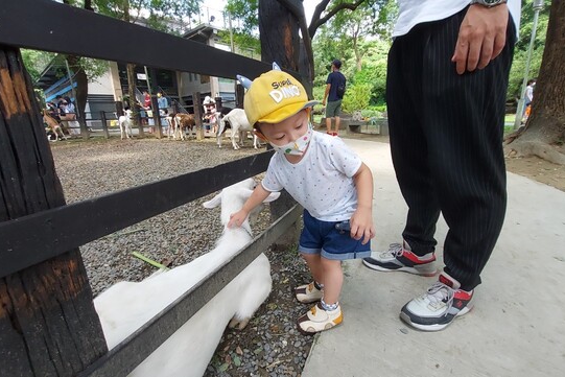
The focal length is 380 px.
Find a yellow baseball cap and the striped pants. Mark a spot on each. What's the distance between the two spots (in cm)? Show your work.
Yellow baseball cap: at (275, 97), depth ~ 91.1 cm
Striped pants: at (449, 144), depth ~ 99.7 cm
Difference across the image ~ 47.4 cm
Depth difference = 99.7 - 91.1 = 8.6 cm
Total distance = sqrt(difference across the image**2 + depth difference**2) = sqrt(47.4**2 + 8.6**2) = 48.2 cm
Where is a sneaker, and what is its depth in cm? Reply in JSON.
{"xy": [438, 305], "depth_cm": 109.9}
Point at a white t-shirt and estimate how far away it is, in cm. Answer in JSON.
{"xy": [319, 178], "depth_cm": 104.6}
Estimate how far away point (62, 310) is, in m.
0.70
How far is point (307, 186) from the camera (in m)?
1.07
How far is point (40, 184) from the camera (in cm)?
64.8
